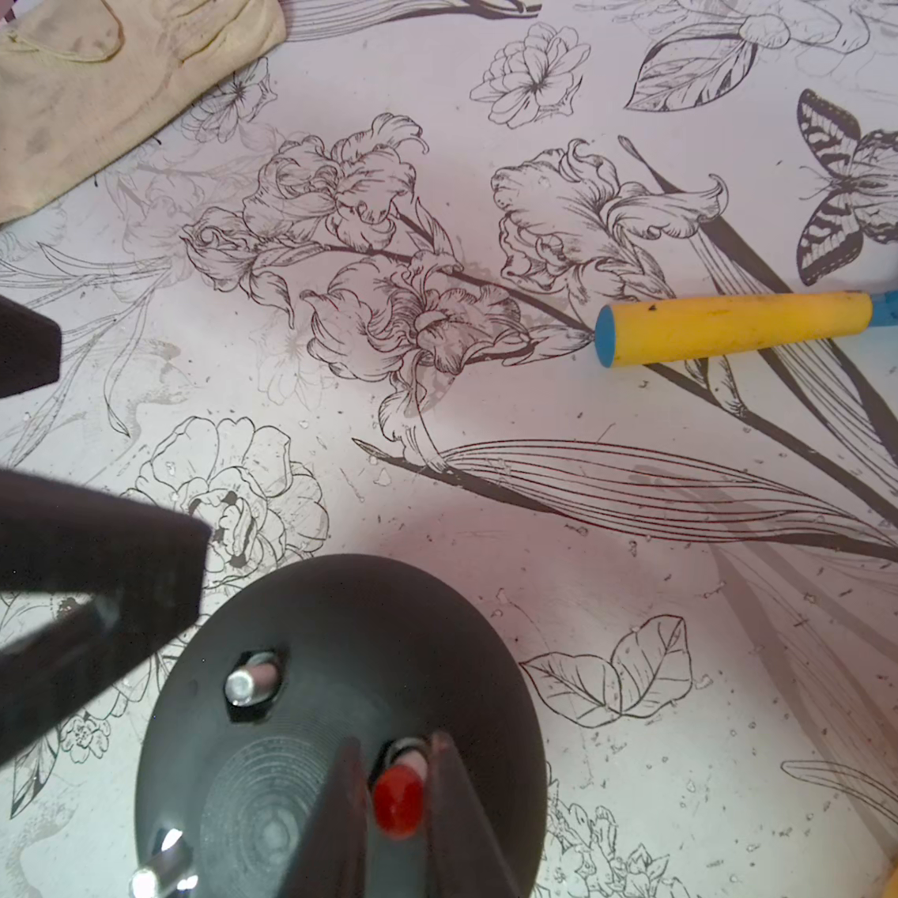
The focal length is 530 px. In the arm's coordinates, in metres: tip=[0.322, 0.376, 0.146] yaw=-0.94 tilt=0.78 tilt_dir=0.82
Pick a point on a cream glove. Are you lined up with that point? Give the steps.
Cream glove: pixel (90, 73)
Where the gripper would land if lowered vertically: (400, 761)
Error right in the image ≈ -0.217 m
Error up in the image ≈ 0.337 m
Image right, in the arm's axes = (cos(yaw), sin(yaw)) = (cos(-0.94), sin(-0.94)) = (0.590, -0.808)
Image up, in the arm's axes = (-sin(yaw), cos(yaw)) = (0.808, 0.590)
Move = error right * image right + error up * image up = -0.217 * (0.590, -0.808) + 0.337 * (0.808, 0.590) = (0.144, 0.374) m
New position = tip + move = (0.322, 0.376) + (0.144, 0.374) = (0.466, 0.750) m
Length of the move = sqrt(0.144^2 + 0.374^2) = 0.401 m
Lined up (within 0.02 m)? 0.401 >= 0.02, so no
